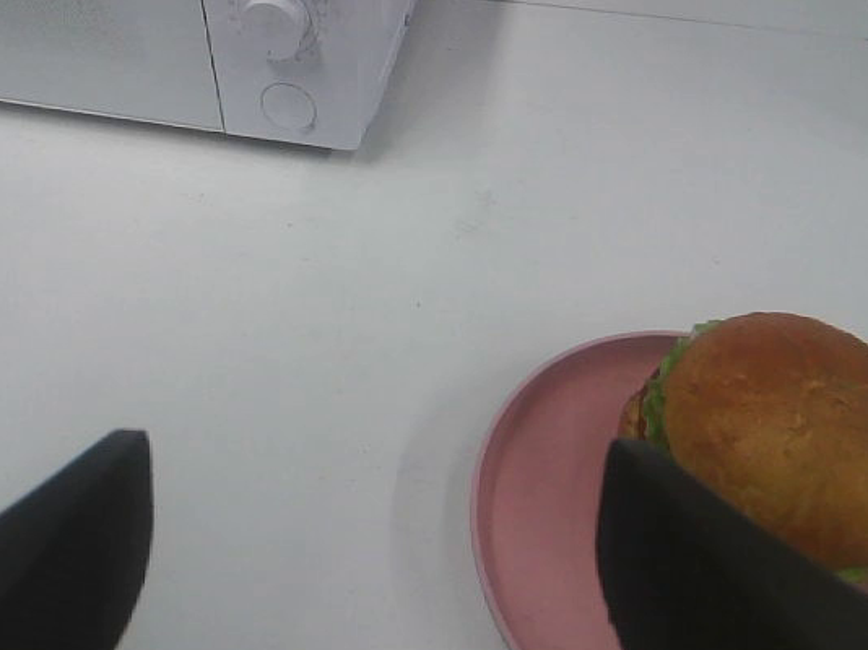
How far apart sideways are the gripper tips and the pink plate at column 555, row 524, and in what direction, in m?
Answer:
0.081 m right
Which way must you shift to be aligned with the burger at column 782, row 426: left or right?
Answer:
right
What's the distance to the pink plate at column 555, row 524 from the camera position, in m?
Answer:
approx. 0.367 m
